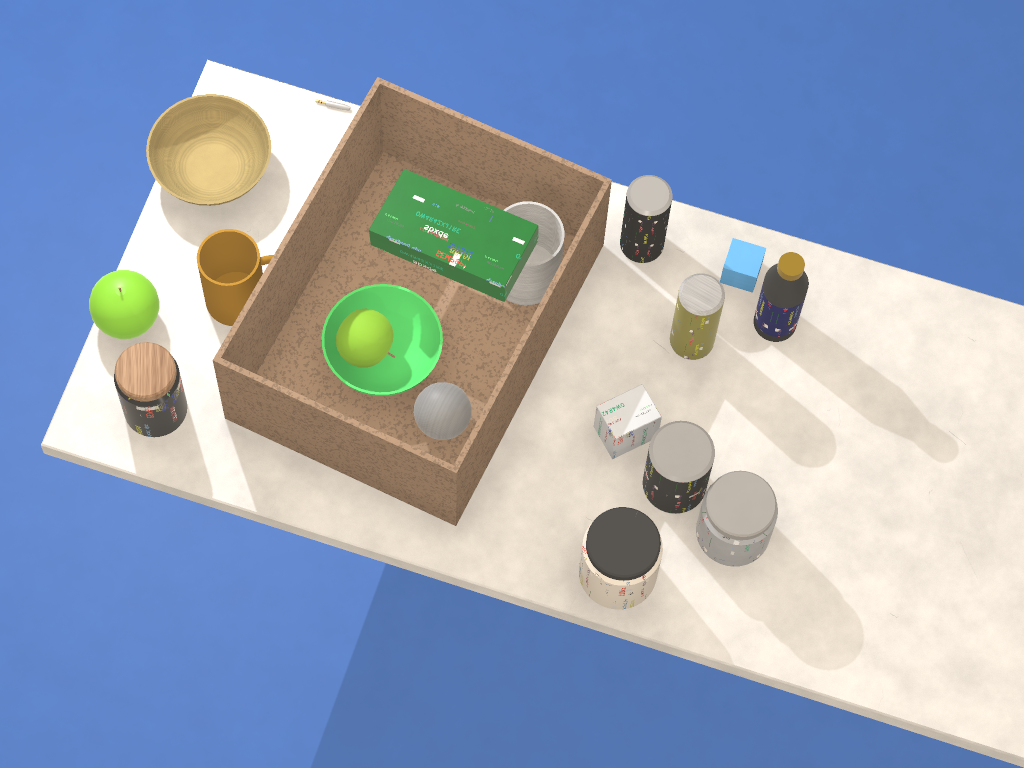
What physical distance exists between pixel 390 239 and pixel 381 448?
0.834 ft

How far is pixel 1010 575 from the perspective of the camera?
292.7 centimetres

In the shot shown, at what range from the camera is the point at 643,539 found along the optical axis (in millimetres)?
2816

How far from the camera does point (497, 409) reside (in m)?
2.855

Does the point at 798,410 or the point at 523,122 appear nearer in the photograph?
the point at 798,410

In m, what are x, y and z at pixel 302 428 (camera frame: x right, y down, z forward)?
(-0.236, 0.050, 2.884)

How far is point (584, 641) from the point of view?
145.36 inches

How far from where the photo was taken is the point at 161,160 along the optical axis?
308.3 cm

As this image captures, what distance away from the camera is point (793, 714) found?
3.657 meters

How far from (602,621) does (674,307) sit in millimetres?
402

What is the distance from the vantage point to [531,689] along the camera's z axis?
366.2cm

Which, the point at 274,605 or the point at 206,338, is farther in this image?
the point at 274,605

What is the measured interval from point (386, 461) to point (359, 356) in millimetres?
160

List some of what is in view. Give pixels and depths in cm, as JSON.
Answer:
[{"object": "can", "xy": [697, 316], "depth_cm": 290.6}]

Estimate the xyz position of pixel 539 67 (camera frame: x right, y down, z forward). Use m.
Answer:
(0.044, -0.502, 4.061)

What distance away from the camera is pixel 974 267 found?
394.1cm

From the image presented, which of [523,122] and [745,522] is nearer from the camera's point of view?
[745,522]

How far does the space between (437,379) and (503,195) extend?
0.799 feet
